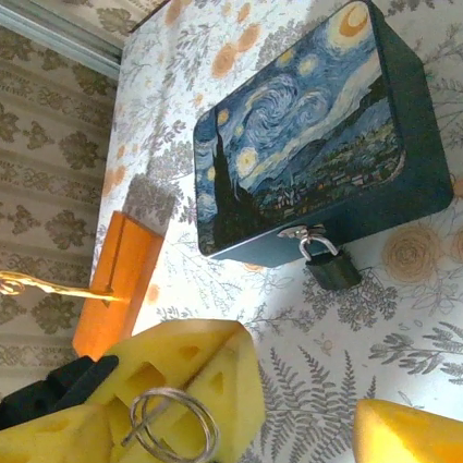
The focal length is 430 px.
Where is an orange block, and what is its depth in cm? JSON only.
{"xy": [130, 253], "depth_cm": 54.4}
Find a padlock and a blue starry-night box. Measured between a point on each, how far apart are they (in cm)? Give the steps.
Padlock: at (333, 269), depth ≈ 30.4 cm
Blue starry-night box: at (326, 141), depth ≈ 26.3 cm
Difference in the image plane ≈ 8.2 cm
Depth difference = 30.4 − 26.3 = 4.1 cm
Straight-line distance = √(difference in the image plane² + depth difference²) = √(8.2² + 4.1²) = 9.2 cm
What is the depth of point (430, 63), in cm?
29.9
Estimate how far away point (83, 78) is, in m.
0.753
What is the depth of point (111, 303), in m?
0.561
